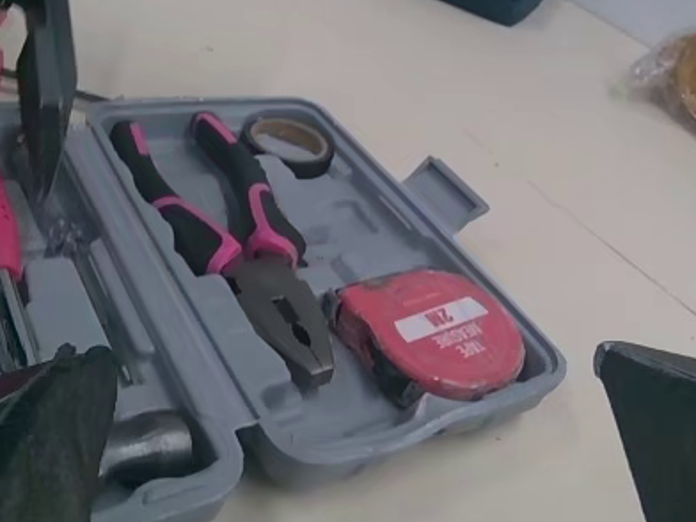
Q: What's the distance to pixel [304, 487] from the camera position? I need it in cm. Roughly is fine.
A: around 19 cm
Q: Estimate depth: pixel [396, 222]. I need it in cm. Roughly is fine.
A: around 29 cm
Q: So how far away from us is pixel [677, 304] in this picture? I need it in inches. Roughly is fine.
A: around 13 in
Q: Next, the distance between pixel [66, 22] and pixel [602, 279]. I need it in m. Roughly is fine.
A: around 0.26 m
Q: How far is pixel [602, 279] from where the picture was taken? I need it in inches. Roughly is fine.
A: around 13 in
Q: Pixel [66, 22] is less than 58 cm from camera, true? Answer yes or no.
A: yes
